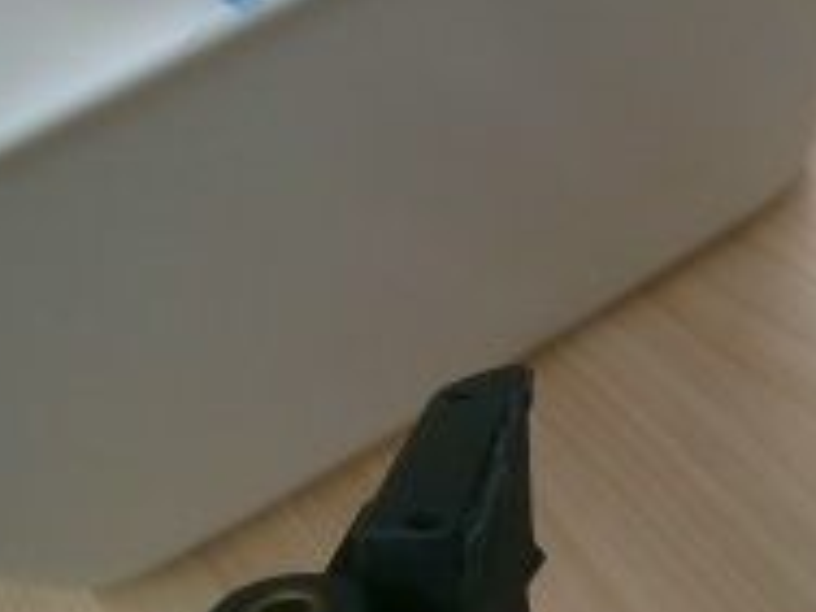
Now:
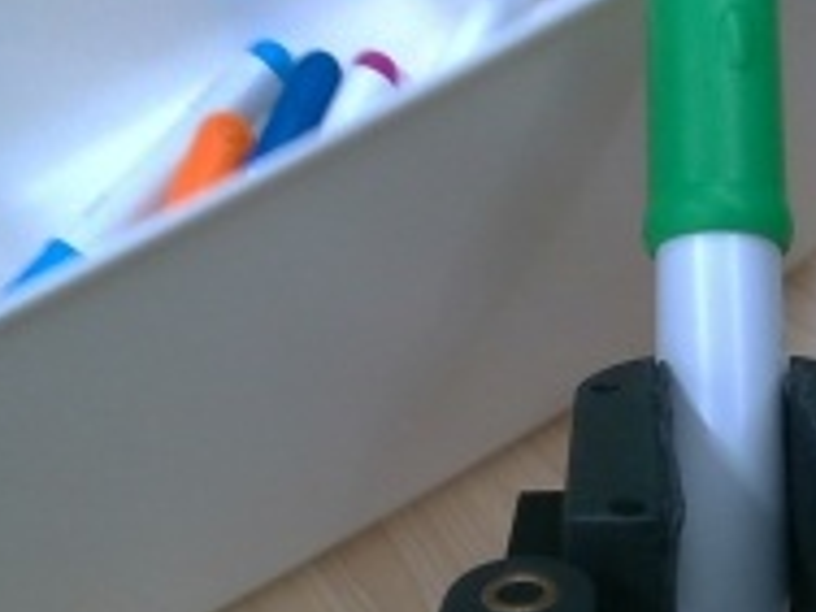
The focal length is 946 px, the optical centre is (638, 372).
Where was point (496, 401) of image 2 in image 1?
[466, 329]
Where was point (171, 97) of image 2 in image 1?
[147, 50]
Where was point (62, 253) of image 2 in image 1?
hidden
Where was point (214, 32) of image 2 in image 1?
out of view
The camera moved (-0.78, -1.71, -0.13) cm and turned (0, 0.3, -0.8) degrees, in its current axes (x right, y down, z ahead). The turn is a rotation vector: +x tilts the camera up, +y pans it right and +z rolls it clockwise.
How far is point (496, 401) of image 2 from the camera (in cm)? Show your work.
Match in image 1: (466, 329)
Lens distortion: small
Without the rotation = (466, 329) rotated by (0, -0.3, 0.8) degrees = (461, 327)
Parallax in y = 327 - 401 = -74 px
Pixels from centre = 327 - 372 = -45 px
Depth = (focal length · move down - pixels from centre · move ahead) / parallax = (946 · (-1.71) - (-45) · (-0.13)) / (-74) = (-1617.66 - 5.85) / (-74) = -1623.51 / (-74) = 21.9 cm
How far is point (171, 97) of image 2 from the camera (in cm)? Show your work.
Match in image 1: (147, 50)
Lens distortion: small
Without the rotation = (147, 50) rotated by (0, -0.3, 0.8) degrees = (145, 42)
Parallax in y = 42 - 97 = -55 px
Pixels from centre = 42 - 372 = -330 px
Depth = (focal length · move down - pixels from centre · move ahead) / parallax = (946 · (-1.71) - (-330) · (-0.13)) / (-55) = (-1617.66 - 42.9) / (-55) = -1660.56 / (-55) = 30.2 cm
